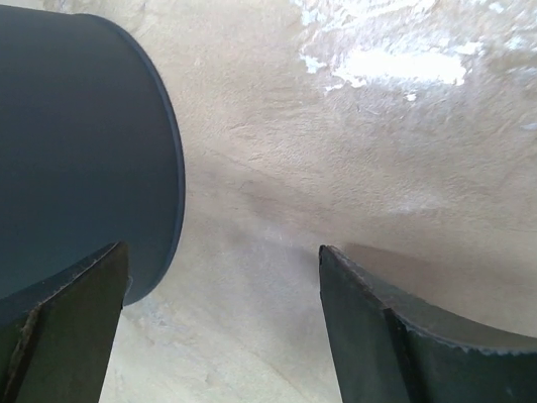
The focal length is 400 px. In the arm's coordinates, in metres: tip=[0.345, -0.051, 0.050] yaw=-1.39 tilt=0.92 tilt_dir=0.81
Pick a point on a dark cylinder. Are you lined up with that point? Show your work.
Dark cylinder: pixel (49, 155)
Spot straight below the gripper: (274, 236)
Error right in the image ≈ -0.063 m
Error up in the image ≈ 0.037 m
Image right, in the arm's axes = (cos(yaw), sin(yaw)) = (cos(-1.39), sin(-1.39)) = (0.180, -0.984)
Image up, in the arm's axes = (-sin(yaw), cos(yaw)) = (0.984, 0.180)
Move = error right × image right + error up × image up = -0.063 × (0.180, -0.984) + 0.037 × (0.984, 0.180) = (0.025, 0.069) m
Target = tip + move = (0.345, -0.051) + (0.025, 0.069) = (0.370, 0.018) m
Length of the move = √(0.025² + 0.069²) = 0.073 m
Lined up (within 0.02 m)? 0.073 ≥ 0.02, so no
